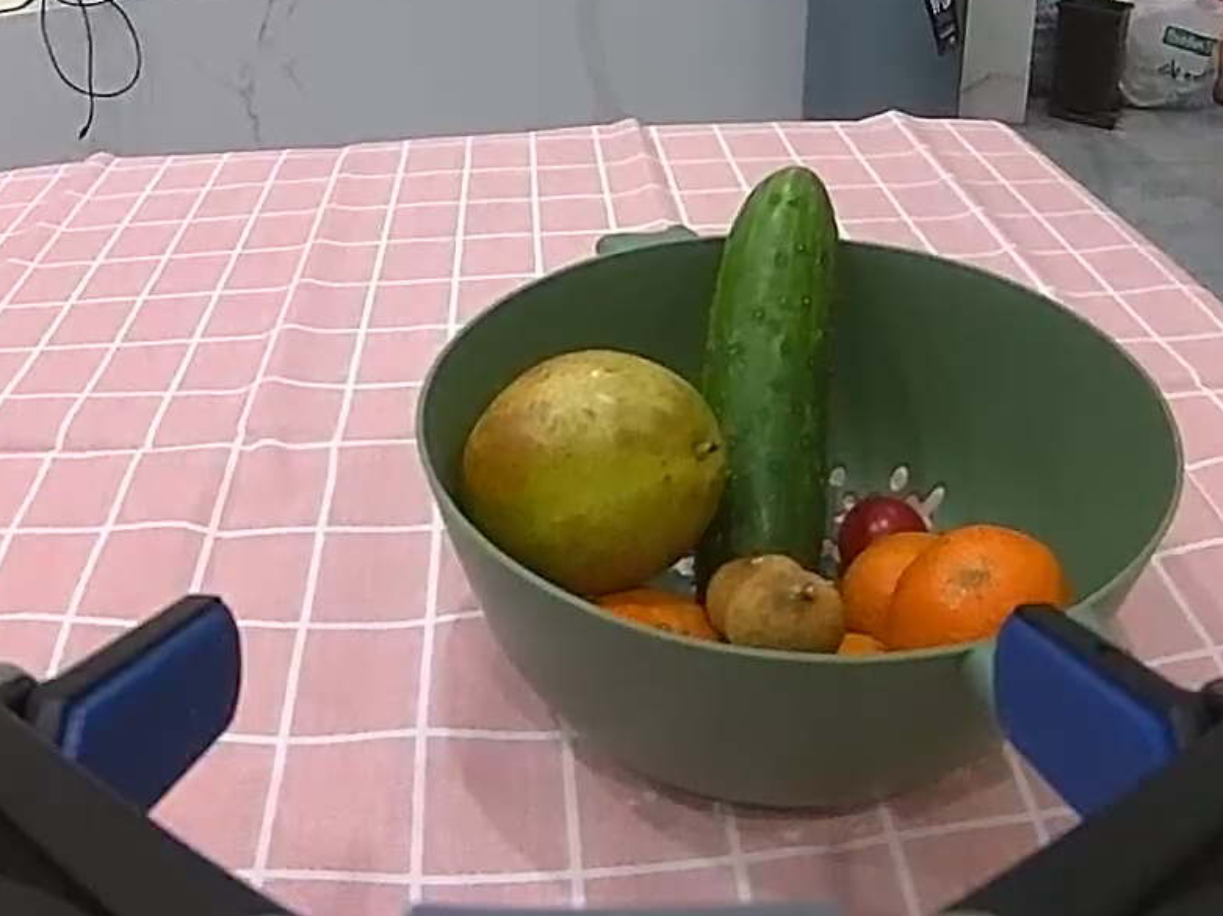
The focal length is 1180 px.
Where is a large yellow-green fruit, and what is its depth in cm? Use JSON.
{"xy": [592, 472], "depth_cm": 27.8}
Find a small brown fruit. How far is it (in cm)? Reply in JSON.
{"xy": [775, 605], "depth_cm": 25.4}
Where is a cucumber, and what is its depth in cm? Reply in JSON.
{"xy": [772, 359], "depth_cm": 32.6}
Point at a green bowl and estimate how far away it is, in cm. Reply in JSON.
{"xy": [1031, 375], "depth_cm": 34.4}
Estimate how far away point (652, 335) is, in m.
0.373
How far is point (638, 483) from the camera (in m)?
0.279
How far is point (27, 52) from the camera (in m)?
1.675
